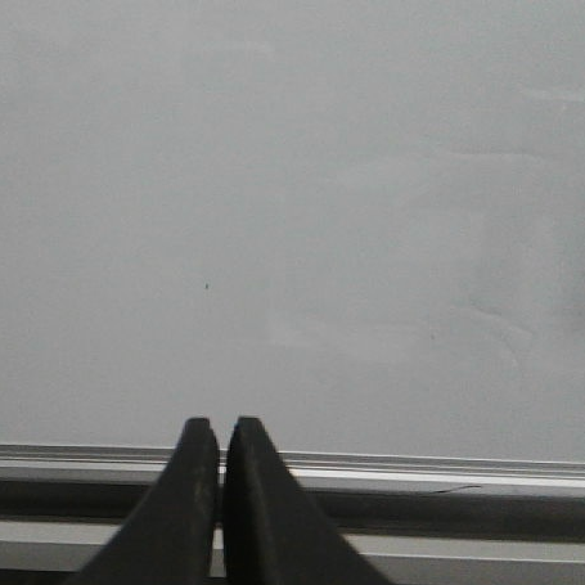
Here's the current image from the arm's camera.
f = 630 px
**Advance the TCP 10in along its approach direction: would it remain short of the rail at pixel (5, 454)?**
no

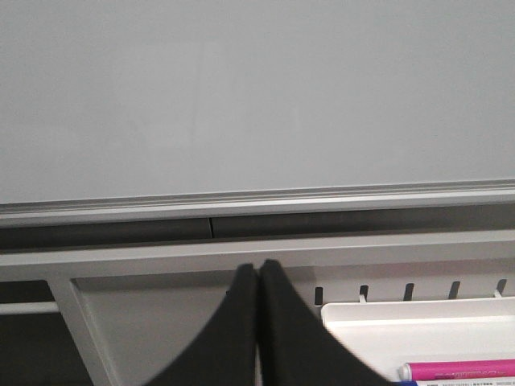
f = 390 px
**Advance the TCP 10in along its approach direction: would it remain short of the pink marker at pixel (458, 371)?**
no

